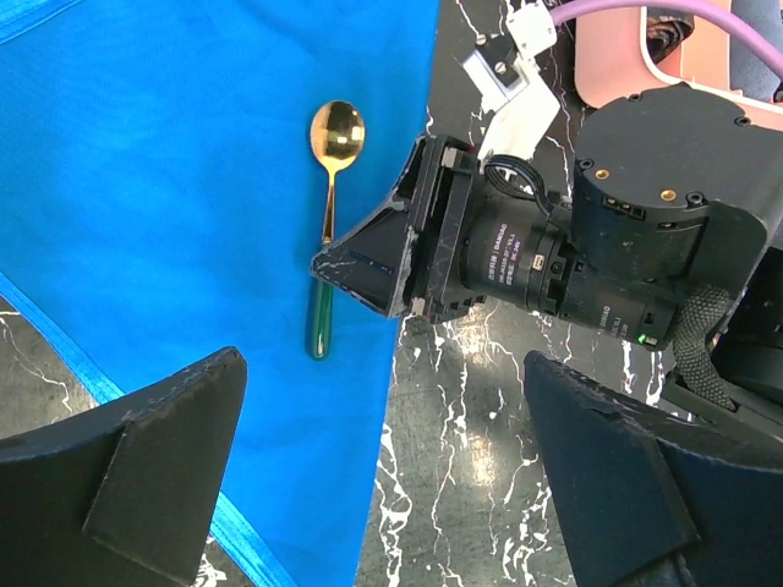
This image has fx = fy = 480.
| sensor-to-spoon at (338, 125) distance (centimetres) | 33.1 |
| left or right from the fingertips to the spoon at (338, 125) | left |
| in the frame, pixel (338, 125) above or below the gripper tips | above |
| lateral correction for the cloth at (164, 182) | left |
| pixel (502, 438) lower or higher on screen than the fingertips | lower |
